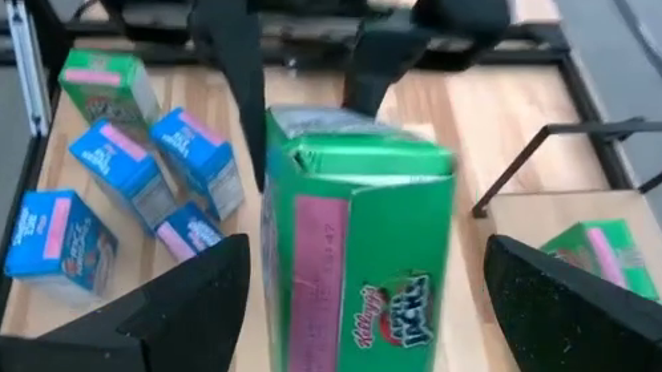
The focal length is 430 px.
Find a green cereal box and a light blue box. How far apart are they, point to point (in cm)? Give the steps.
Green cereal box: pixel (104, 79), depth ≈ 43.5 cm
Light blue box: pixel (196, 150), depth ≈ 40.2 cm
Difference in the image plane ≈ 12.9 cm
Depth difference = 43.5 - 40.2 = 3.3 cm
Total distance = √(difference in the image plane² + depth difference²) = √(12.9² + 3.3²) = 13.3 cm
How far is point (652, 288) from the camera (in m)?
0.328
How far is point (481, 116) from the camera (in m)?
0.615
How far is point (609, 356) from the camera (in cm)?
6.6
